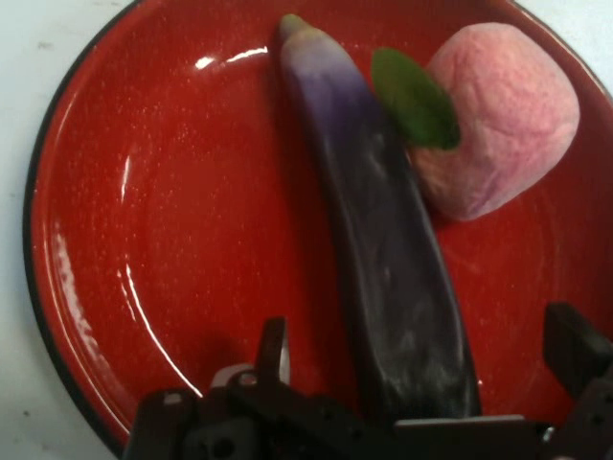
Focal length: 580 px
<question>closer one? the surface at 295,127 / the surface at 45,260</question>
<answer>The surface at 45,260 is closer to the camera.</answer>
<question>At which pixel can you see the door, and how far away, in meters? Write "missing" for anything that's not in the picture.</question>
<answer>missing</answer>
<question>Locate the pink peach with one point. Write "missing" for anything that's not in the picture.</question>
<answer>503,115</answer>
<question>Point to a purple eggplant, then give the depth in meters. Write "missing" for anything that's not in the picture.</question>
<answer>383,260, 0.211 m</answer>
